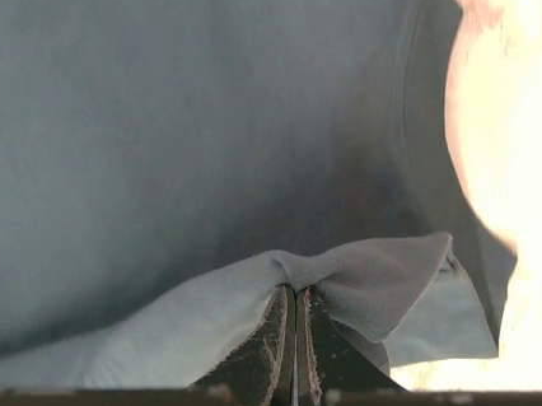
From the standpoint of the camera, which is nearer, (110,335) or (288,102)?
(288,102)

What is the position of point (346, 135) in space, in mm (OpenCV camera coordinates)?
(46, -40, 298)

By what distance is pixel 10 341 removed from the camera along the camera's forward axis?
0.348 metres

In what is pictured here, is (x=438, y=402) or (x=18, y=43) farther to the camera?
(x=18, y=43)

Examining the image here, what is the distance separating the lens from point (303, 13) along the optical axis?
0.946ft

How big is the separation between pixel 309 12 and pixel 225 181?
0.110 meters

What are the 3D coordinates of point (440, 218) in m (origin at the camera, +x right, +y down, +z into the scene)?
(0.105, 0.009, 0.302)

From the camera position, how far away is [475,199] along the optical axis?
0.976 feet

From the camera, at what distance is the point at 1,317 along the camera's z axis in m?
0.345

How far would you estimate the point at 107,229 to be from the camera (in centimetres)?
32.5

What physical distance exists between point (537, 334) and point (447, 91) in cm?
16.8

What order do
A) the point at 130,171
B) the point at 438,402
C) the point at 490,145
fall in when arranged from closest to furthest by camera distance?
the point at 438,402 → the point at 490,145 → the point at 130,171

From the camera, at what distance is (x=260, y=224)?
0.314m

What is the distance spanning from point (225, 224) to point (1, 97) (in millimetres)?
156

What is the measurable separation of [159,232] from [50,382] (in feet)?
0.418

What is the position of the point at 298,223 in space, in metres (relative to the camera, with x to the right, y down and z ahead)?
(0.018, 0.013, 0.311)

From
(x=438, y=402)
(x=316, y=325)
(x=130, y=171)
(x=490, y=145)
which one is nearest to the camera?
(x=438, y=402)

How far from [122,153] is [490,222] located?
0.231 meters

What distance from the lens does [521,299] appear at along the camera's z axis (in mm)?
306

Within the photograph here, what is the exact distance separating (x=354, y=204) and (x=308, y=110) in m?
0.063

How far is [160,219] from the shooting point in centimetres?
32.0

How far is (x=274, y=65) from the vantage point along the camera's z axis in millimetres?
295

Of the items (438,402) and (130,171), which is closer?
(438,402)
